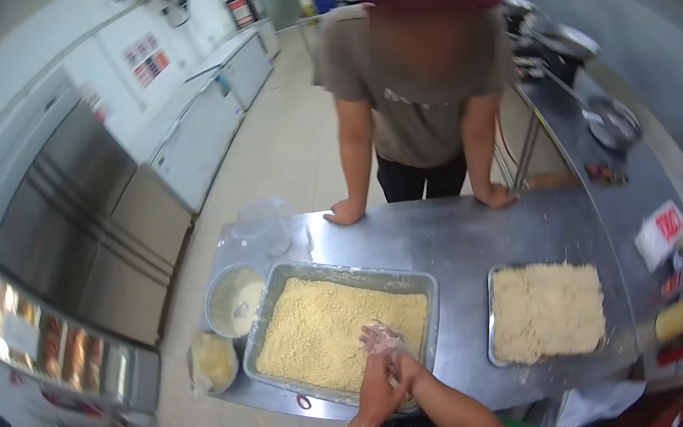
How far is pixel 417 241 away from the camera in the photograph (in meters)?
0.86

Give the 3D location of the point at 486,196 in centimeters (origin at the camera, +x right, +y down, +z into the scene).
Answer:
(46.4, -5.8, 80.5)

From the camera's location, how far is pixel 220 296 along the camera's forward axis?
82.0cm

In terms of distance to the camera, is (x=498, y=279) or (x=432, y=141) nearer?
(x=498, y=279)

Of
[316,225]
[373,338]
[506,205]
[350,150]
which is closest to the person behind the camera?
[373,338]

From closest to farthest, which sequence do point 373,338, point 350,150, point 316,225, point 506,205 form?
point 373,338, point 350,150, point 506,205, point 316,225

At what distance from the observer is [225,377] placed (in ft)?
2.12

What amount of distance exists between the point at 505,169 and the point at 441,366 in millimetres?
1571

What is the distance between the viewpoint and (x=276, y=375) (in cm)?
62.2

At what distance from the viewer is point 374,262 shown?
0.85 m

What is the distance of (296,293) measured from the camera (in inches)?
30.23

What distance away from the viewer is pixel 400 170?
1157 mm

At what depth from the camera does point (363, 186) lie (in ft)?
2.81

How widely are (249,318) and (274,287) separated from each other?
8.65 inches

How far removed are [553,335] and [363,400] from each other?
1.647 ft

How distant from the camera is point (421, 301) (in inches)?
27.14

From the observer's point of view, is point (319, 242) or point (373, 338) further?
point (319, 242)

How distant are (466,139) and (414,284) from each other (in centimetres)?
41.2

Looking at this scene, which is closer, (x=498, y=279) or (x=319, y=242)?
(x=498, y=279)

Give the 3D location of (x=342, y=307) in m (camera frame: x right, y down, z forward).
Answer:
(0.001, 0.258, 0.739)

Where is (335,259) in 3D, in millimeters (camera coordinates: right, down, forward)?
(-21, 150, 896)

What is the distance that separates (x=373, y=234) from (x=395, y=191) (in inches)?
15.56

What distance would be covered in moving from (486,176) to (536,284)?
351 millimetres
